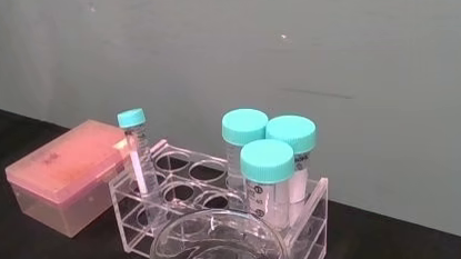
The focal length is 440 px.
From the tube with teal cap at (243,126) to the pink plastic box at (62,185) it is 18.2 centimetres.
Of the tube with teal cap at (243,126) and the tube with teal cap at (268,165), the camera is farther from the tube with teal cap at (243,126).
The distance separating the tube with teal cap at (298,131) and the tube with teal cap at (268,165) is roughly 4.2 centimetres.
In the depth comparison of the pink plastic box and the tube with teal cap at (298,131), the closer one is the tube with teal cap.
